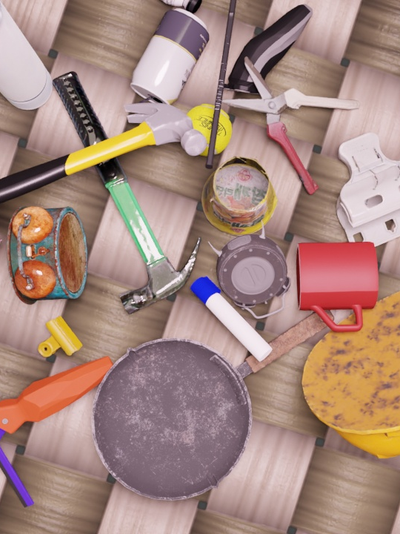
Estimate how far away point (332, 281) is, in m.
0.829
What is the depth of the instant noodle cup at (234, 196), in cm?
86.1
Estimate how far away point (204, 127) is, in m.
0.850
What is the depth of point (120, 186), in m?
0.875
